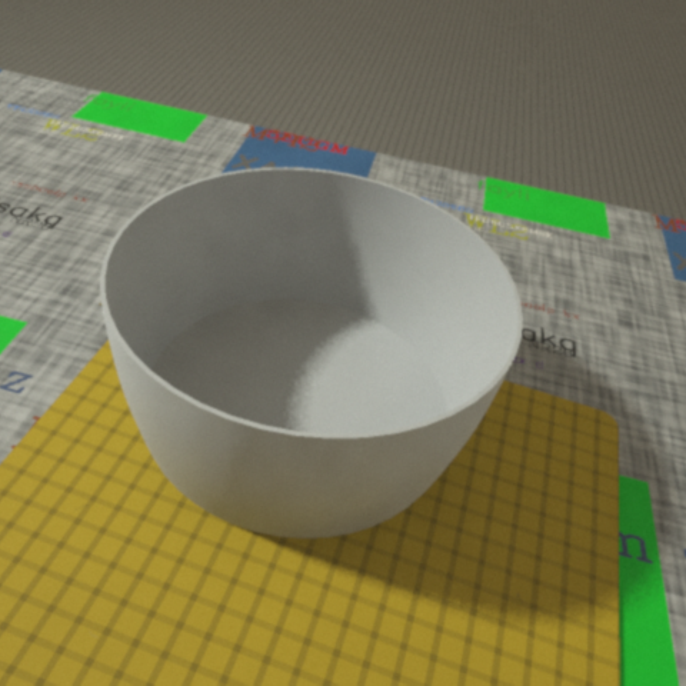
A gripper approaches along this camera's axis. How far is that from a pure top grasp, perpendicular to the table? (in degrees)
47
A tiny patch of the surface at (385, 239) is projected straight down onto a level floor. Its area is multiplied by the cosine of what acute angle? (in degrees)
85
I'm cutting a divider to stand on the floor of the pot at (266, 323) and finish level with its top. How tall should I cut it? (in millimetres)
74
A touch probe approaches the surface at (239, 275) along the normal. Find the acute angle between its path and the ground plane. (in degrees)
11
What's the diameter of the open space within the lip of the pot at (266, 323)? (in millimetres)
162
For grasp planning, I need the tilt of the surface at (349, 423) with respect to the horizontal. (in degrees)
0
